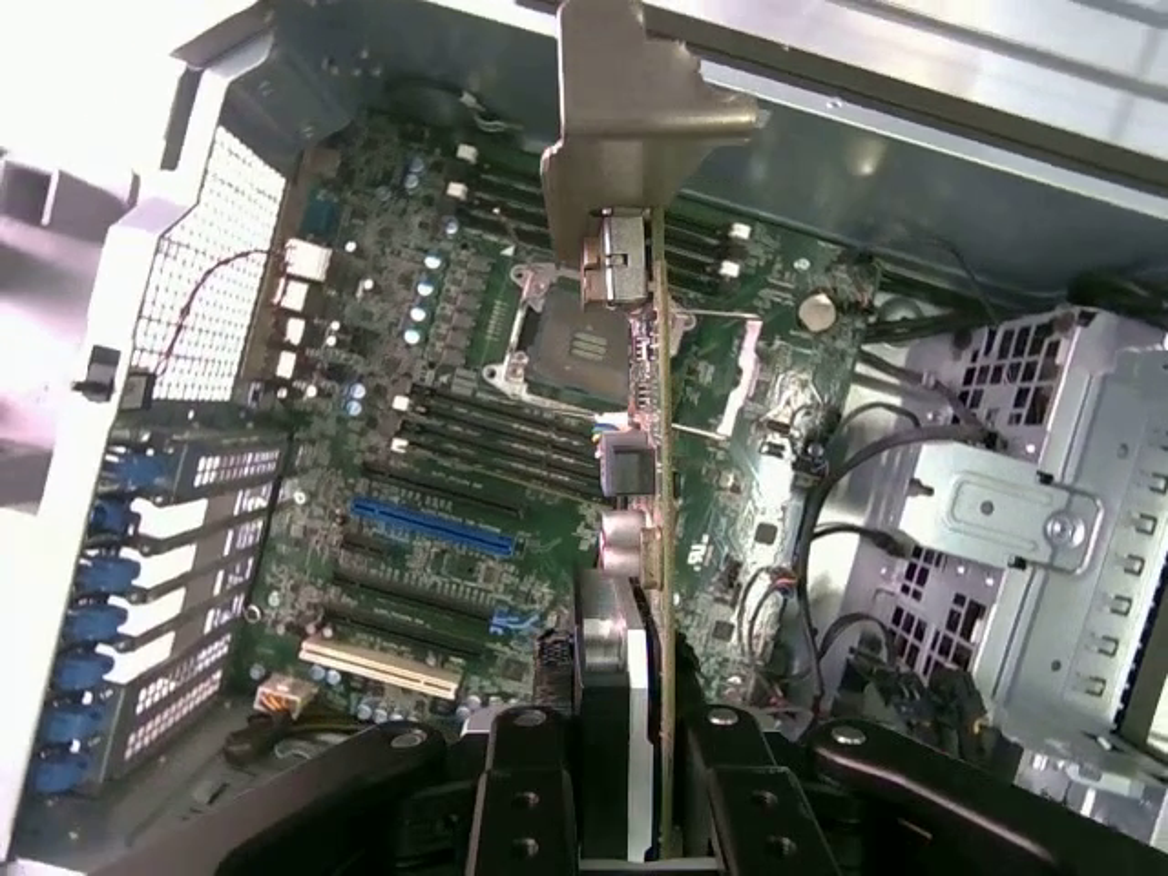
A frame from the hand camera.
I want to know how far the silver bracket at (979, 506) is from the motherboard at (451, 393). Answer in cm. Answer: I get 26.1 cm.
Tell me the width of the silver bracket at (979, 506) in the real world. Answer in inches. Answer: The silver bracket at (979, 506): about 1.9 in.
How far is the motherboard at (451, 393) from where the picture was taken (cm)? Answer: Maybe 38.7 cm.
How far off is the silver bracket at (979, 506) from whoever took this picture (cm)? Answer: Its depth is about 31.4 cm.
